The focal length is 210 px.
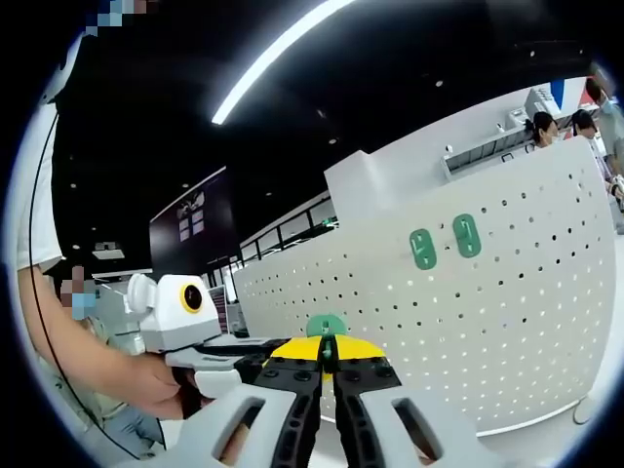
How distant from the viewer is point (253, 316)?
435 mm

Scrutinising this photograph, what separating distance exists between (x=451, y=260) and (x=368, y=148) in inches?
122.68

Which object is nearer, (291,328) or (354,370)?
(354,370)

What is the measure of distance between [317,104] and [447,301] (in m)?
2.47

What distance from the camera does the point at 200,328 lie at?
0.14 meters

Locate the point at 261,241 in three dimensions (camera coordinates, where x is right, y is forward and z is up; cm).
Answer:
(-166.7, 546.0, -6.0)

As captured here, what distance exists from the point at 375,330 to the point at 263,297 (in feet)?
0.80

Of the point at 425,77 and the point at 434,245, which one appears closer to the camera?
the point at 434,245

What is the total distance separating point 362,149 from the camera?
2895mm

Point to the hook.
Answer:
(326, 327)

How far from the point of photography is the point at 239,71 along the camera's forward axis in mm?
1338

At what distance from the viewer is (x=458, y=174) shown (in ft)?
6.61

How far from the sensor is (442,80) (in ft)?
5.00

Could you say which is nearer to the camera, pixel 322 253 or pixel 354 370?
pixel 354 370

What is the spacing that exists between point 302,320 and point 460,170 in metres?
2.57

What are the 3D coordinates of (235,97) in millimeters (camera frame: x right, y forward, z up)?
(-728, 1307, 1173)

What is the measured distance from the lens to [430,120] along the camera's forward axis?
2.24 m

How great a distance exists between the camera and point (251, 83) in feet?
3.97
